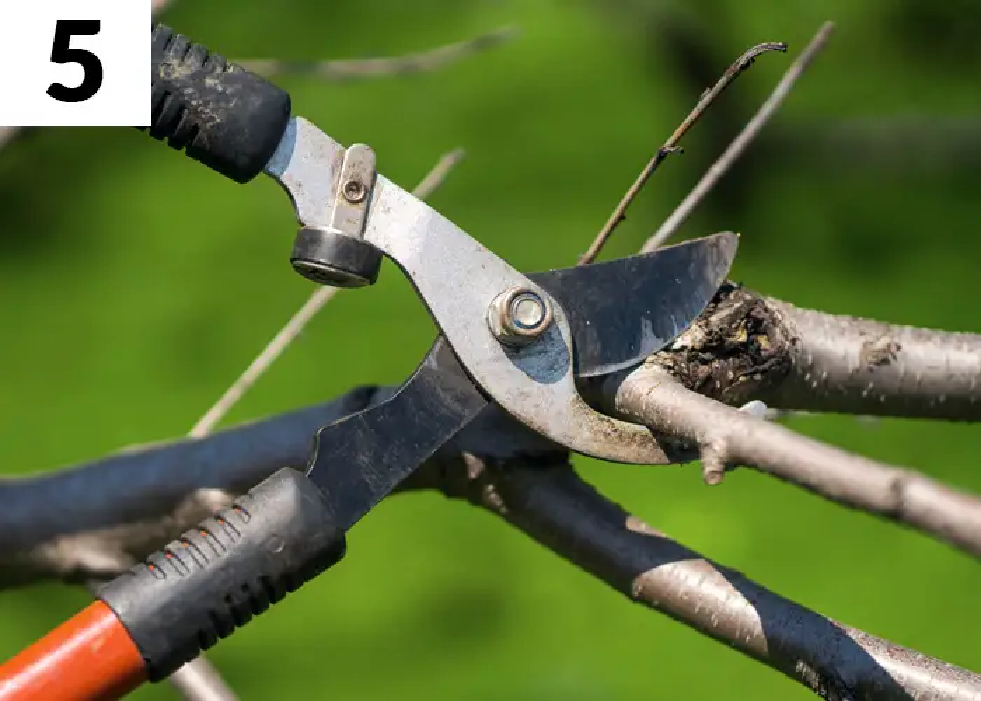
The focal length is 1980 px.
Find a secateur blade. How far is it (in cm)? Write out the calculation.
Location: (454, 401)
Opposite edges: (316, 481), (736, 241)
Span in the image = √((736 - 316)² + (481 - 241)²) = 484 px
True span ≈ 16.3 cm
Depth = focal length · true span / span in the image = 1980 · 16.3 / 484 = 66.7 cm
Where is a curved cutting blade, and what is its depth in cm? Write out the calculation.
Location: (638, 299)
Opposite edges: (573, 330), (733, 257)
Span in the image = √((733 - 573)² + (330 - 257)²) = 176 px
True span ≈ 6.0 cm
Depth = focal length · true span / span in the image = 1980 · 6.0 / 176 = 67.5 cm
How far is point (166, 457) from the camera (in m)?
0.755
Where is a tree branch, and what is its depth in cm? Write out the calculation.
Location: (381, 63)
Opposite edges: (241, 66), (516, 35)
Span in the image = √((516 - 241)² + (66 - 35)²) = 277 px
True span ≈ 12.7 cm
Depth = focal length · true span / span in the image = 1980 · 12.7 / 277 = 90.8 cm
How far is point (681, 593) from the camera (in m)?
0.676
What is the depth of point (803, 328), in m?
0.701
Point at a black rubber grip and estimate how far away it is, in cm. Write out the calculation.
Location: (224, 572)
Opposite edges: (129, 634), (325, 502)
Span in the image = √((325 - 129)² + (634 - 502)²) = 236 px
True span ≈ 7.5 cm
Depth = focal length · true span / span in the image = 1980 · 7.5 / 236 = 62.9 cm
